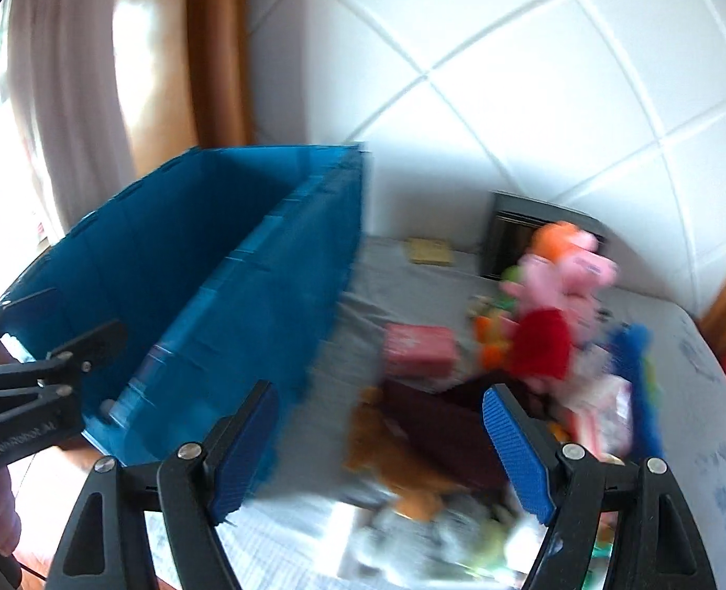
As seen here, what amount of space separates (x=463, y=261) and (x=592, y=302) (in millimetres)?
377

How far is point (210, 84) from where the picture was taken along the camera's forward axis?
23.41 inches

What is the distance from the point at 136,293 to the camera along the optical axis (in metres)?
0.505

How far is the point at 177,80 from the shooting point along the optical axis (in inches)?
21.70

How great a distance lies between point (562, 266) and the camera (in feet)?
1.600

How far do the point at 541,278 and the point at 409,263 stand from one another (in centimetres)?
40.1

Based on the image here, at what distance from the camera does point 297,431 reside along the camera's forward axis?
0.453m

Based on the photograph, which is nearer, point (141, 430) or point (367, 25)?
point (141, 430)

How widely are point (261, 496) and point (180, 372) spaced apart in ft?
0.959

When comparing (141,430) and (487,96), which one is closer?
(141,430)

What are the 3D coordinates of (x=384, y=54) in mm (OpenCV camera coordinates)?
(41, -533, 568)

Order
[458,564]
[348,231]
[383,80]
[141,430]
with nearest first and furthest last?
[141,430] → [458,564] → [348,231] → [383,80]

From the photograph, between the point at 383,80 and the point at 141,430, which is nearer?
the point at 141,430

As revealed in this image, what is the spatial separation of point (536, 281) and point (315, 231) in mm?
297

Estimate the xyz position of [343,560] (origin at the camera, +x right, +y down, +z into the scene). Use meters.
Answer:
(-0.027, 0.304, 0.276)

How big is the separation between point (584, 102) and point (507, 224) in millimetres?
358

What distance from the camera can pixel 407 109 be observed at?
0.643 meters

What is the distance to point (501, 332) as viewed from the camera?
1.494 ft

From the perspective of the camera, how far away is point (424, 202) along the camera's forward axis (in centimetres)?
78.0

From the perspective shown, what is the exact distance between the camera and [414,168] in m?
0.732

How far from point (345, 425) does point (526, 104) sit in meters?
0.732

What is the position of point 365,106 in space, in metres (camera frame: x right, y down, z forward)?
(0.001, -0.441, 0.663)

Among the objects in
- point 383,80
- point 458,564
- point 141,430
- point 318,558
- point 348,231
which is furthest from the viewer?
point 383,80
